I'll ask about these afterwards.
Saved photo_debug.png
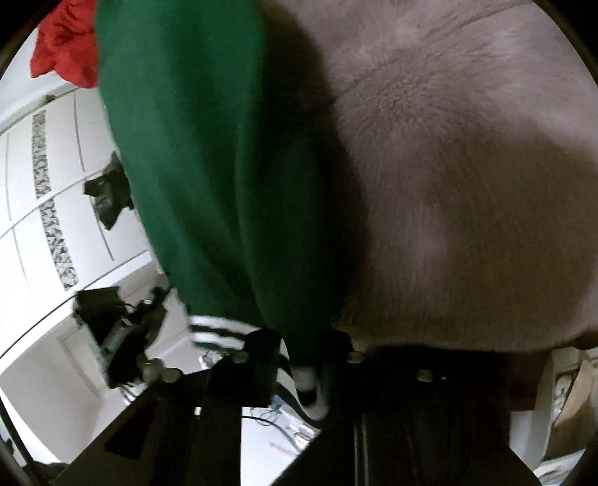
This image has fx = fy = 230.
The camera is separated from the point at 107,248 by 1.094 m.
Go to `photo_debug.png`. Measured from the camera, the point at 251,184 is 0.111 m away.
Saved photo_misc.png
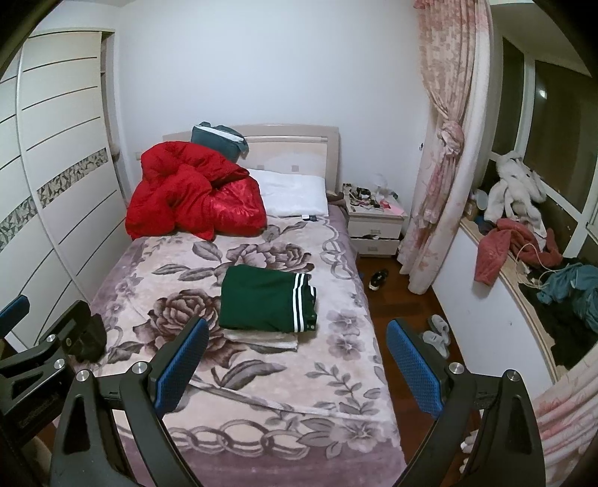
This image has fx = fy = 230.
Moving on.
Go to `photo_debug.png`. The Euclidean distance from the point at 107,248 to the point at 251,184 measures 1.550 m.
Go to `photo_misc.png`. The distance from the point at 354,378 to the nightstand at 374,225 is 1.652 m.
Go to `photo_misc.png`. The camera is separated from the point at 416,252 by 2.031 m.
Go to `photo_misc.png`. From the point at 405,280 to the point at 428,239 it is 0.584 m.
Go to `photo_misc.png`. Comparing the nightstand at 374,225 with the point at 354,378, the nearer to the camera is the point at 354,378.
